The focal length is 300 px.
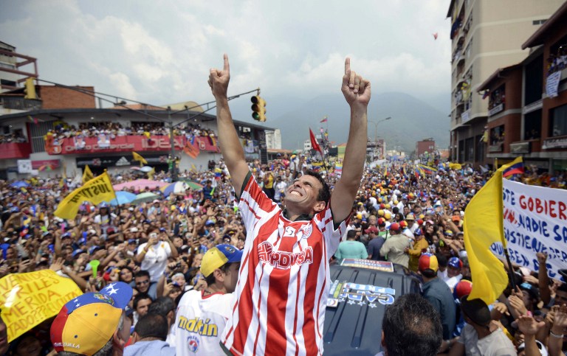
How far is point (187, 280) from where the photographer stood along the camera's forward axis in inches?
204

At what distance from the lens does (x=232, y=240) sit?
685 cm

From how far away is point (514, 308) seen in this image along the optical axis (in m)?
2.59

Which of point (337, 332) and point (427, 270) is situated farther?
point (427, 270)

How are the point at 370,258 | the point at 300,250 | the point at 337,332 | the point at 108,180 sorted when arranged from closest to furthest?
the point at 300,250, the point at 337,332, the point at 370,258, the point at 108,180

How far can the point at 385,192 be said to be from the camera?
1619 centimetres

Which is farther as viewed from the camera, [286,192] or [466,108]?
[466,108]

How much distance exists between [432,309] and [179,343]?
206 centimetres

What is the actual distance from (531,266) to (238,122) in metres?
38.8

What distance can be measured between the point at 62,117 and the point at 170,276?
37.1m

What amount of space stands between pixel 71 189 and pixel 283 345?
2576 cm

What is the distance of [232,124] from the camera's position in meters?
2.07

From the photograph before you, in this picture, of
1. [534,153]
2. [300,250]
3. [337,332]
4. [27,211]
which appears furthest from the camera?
[534,153]

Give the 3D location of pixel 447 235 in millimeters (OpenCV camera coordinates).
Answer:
(3881, 1360, 7039)

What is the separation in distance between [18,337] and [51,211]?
11493mm

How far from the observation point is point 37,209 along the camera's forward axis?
1251 centimetres

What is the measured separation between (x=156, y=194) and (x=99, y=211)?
12.0 feet

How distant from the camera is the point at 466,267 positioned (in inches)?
191

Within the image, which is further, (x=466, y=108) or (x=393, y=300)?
(x=466, y=108)

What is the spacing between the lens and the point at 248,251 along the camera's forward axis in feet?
6.17

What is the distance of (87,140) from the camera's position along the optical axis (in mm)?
31438

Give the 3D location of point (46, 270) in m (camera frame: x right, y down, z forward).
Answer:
(-2.60, 1.02, 3.27)

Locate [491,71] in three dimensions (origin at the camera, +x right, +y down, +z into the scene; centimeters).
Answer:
(2046, -1046, 2933)
